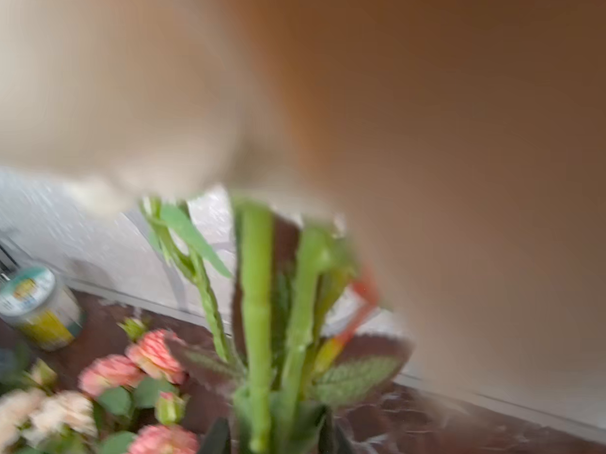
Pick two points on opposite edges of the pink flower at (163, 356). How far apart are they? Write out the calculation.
True span ≈ 7.2 cm
Edges: (142, 337), (185, 375)
Span in pixels = √((185 − 142)² + (375 − 337)²) = 57 px
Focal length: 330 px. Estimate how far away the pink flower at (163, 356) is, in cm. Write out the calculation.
Depth = focal length × true span / span in pixels = 330 × 7.2 / 57 = 41.7 cm
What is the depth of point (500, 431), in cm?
37.7
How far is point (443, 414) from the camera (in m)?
0.394
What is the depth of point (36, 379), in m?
0.436
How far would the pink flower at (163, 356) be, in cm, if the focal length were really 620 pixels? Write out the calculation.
Depth = focal length × true span / span in pixels = 620 × 7.2 / 57 = 78.3 cm
